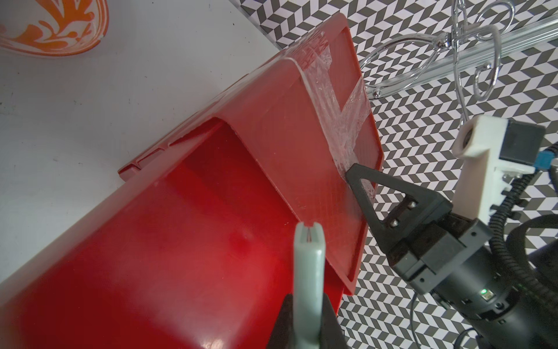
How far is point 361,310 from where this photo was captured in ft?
2.02

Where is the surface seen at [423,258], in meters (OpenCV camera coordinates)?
(0.097, 0.051, 0.145)

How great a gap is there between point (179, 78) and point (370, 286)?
681mm

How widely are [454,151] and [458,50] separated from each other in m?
0.47

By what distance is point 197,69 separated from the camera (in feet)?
1.02

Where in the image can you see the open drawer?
(181, 241)

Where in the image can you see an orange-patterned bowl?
[54,27]

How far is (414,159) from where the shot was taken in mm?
583

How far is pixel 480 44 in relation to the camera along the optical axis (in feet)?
1.57

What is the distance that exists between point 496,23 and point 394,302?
68.1 centimetres

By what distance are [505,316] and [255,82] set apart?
233 millimetres

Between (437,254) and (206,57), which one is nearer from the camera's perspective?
(437,254)

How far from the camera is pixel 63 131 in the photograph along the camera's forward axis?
0.20 meters

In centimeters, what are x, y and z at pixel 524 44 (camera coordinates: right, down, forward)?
(53.0, -30.3, 44.5)

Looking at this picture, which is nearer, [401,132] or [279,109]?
[279,109]

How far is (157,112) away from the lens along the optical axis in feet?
0.86

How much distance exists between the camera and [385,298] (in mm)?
577

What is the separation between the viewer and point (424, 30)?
0.45 meters

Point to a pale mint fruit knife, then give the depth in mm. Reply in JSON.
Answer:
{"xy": [309, 271], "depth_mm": 68}

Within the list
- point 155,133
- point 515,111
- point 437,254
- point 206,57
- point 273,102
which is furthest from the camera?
point 515,111
